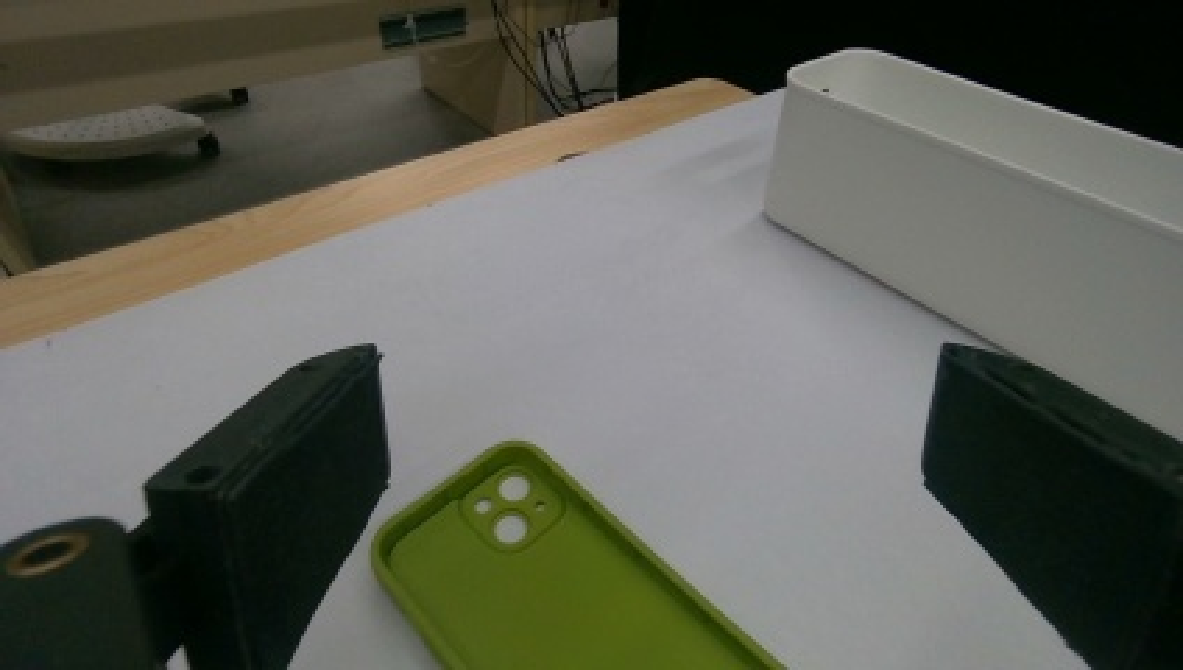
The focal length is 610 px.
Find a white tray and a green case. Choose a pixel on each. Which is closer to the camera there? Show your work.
White tray: pixel (997, 202), depth ≈ 29.0 cm
Green case: pixel (523, 579), depth ≈ 21.9 cm
Comparison: 21.9 < 29.0
Closer: green case
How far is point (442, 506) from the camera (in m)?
0.236
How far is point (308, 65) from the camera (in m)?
1.275
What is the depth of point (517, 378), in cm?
29.2
